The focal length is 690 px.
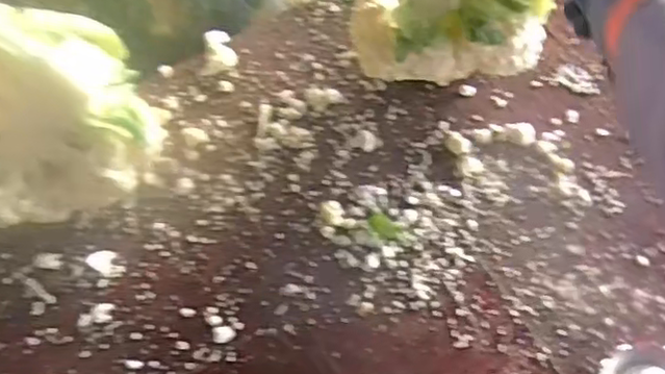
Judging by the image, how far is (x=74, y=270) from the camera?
530 mm

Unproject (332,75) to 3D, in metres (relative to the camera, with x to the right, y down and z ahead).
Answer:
(0.001, -0.095, 0.590)

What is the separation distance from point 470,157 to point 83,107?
10.87 inches

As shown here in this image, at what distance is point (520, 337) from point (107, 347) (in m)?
0.283

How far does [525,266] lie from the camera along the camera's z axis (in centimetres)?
48.1

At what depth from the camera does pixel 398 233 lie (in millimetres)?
503

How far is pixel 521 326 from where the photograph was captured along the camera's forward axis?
1.511ft

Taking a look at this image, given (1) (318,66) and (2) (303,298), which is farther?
(1) (318,66)

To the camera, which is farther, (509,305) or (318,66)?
(318,66)

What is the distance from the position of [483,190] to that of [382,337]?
0.445 ft

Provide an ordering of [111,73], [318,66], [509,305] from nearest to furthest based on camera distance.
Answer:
[509,305], [111,73], [318,66]

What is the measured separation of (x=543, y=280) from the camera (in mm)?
474

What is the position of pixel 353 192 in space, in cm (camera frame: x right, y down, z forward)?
(1.7, 0.4, 52.9)

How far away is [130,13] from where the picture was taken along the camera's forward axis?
76.7 centimetres

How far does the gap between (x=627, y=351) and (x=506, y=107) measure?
0.214 meters

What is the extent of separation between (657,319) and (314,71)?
33.7 cm

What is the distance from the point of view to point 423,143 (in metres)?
0.543

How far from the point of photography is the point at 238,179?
0.546 metres

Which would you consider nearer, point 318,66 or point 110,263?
point 110,263

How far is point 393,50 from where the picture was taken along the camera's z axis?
516 mm

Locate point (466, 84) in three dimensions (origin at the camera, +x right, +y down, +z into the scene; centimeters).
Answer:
(11.2, -8.5, 56.3)

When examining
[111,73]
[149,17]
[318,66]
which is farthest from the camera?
[149,17]
